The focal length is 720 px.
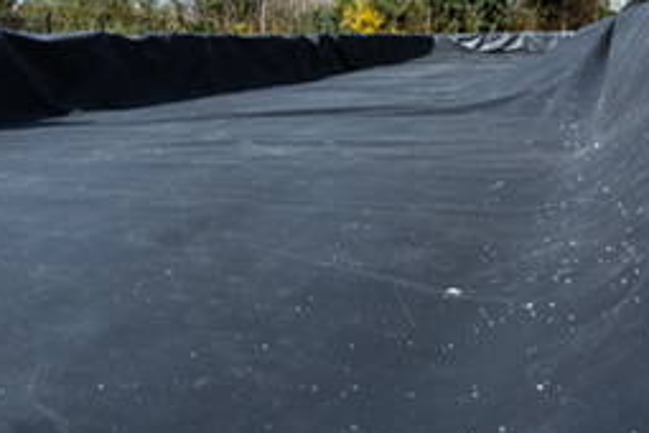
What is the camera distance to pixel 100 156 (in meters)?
1.81

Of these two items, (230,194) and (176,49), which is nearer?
(230,194)

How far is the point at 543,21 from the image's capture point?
9.31m

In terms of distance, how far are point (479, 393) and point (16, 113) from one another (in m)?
2.62

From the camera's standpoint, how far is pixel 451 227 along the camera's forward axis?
45.0 inches

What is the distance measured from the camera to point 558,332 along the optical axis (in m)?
0.74

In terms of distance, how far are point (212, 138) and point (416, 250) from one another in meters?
1.19

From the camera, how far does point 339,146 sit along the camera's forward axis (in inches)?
74.3

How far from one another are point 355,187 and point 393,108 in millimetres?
1321

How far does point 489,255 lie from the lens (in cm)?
102

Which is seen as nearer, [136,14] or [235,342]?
[235,342]

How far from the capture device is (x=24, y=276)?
3.01ft

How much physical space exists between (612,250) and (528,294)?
0.38 ft

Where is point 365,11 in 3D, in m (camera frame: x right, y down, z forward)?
(0.52, -2.80, 9.70)

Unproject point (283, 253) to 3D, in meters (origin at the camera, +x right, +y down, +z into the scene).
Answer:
(-0.06, 0.05, 1.02)

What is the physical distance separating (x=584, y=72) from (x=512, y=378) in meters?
1.90

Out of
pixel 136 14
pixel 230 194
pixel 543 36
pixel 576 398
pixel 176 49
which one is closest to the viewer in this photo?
pixel 576 398

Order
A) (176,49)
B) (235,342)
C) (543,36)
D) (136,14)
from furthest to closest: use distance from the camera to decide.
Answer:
(136,14) > (543,36) > (176,49) > (235,342)

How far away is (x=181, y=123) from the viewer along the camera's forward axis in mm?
2518

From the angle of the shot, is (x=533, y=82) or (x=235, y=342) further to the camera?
(x=533, y=82)

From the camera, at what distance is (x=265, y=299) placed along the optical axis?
861mm

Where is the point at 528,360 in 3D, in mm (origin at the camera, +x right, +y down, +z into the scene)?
(178, 126, 701)

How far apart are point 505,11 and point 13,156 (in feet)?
28.6
